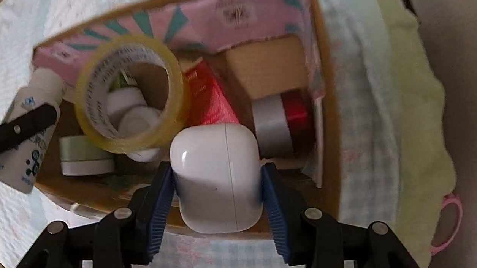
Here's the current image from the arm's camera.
With the red packet as the fixed target, is the white rounded earbud case @ (216, 151) moved down or up in the image?
up
Moving the pale green jar horizontally to reach the white rounded earbud case @ (216, 151): right or left?
right
Does the white rounded earbud case @ (216, 151) lie closer to the camera than the pale green jar, or farther from it?
closer
Compared to the pale green jar, does the red packet lie to the left or the right in this wrist-camera image?
right
Which vertical direction in the frame gets the pale green jar over to the red packet?
up
Which is it for the white rounded earbud case @ (216, 151) to reach the red packet: farther from the camera, or closer to it?
farther
Would the white rounded earbud case @ (216, 151) be narrow enough for fingers opened to 7 centimeters? Answer yes or no.
yes
